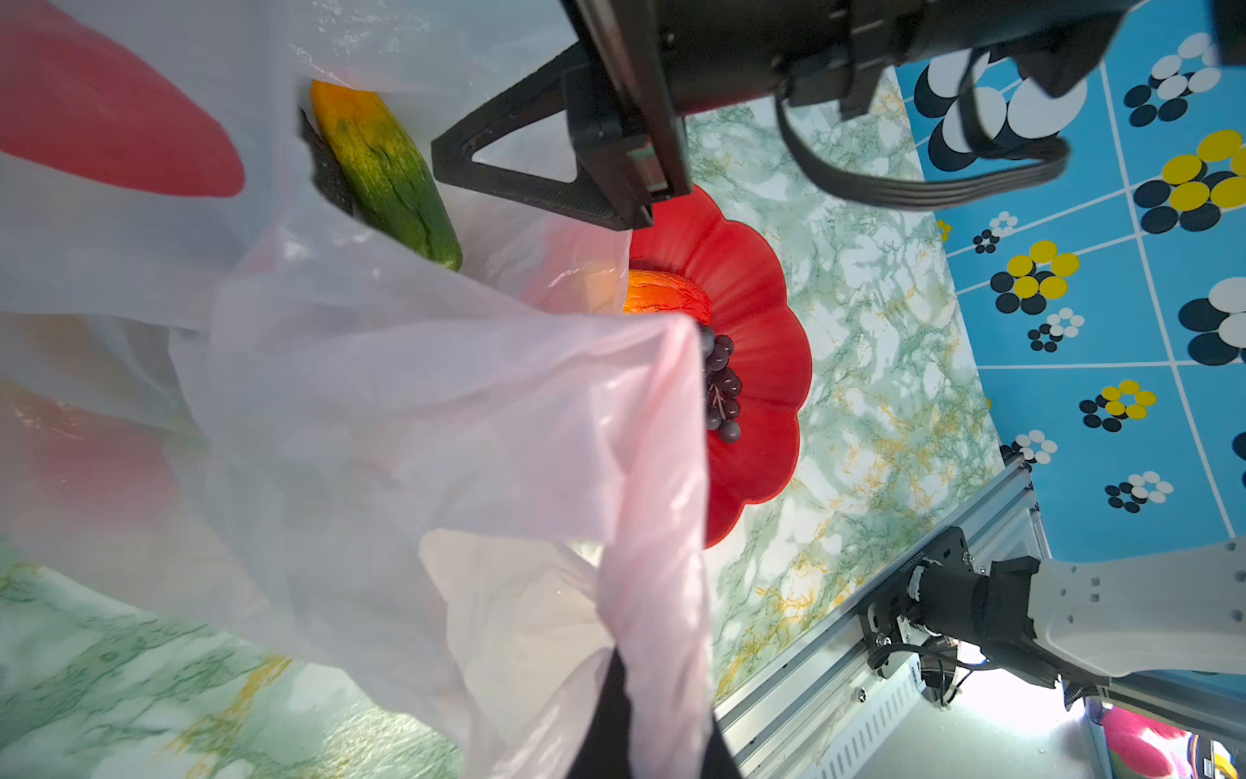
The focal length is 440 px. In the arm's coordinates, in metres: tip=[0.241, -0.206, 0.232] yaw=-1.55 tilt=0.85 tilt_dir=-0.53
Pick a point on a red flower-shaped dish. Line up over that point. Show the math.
Red flower-shaped dish: at (703, 247)
Going straight down, the gripper lands at: (468, 520)
Offset right in the picture ~ 0.163 m
Offset up in the picture ~ 0.202 m
Picture right, in the arm's axes = (cos(yaw), sin(yaw)) = (cos(-1.55), sin(-1.55)) = (0.021, -1.000)
Picture up, in the arm's axes = (-sin(yaw), cos(yaw)) = (1.000, 0.021)
Move = offset right * picture right + offset up * picture up = 0.163 * (0.021, -1.000) + 0.202 * (1.000, 0.021) = (0.205, -0.159) m
New position = tip + move = (0.241, -0.206) + (0.205, -0.159) = (0.446, -0.365) m
Length of the move = sqrt(0.205**2 + (-0.159)**2) = 0.259 m
Already lined up (within 0.02 m)? 0.259 >= 0.02, so no
